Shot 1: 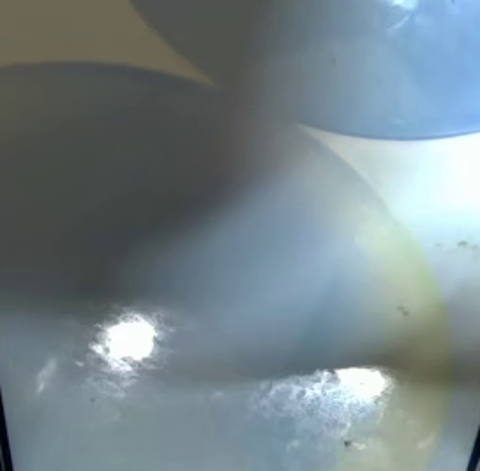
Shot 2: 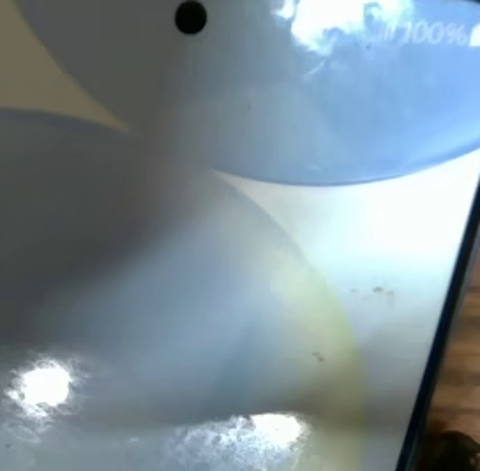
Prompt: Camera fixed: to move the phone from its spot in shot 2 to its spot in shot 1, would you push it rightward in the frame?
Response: Yes.

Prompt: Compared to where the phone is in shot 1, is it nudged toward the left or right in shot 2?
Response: Left.

